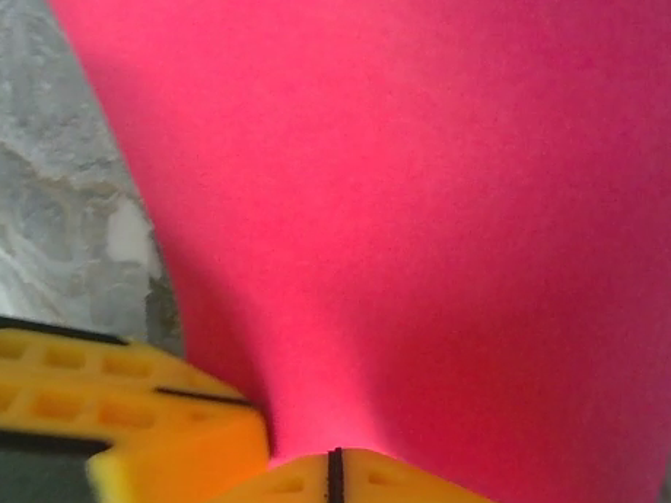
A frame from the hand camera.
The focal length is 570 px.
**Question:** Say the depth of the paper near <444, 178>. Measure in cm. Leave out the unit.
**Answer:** 8.3

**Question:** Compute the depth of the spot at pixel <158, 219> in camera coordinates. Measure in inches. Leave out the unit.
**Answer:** 5.0

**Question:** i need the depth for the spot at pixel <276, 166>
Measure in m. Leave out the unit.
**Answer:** 0.102

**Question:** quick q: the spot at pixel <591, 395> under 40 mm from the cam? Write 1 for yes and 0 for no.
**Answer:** 0

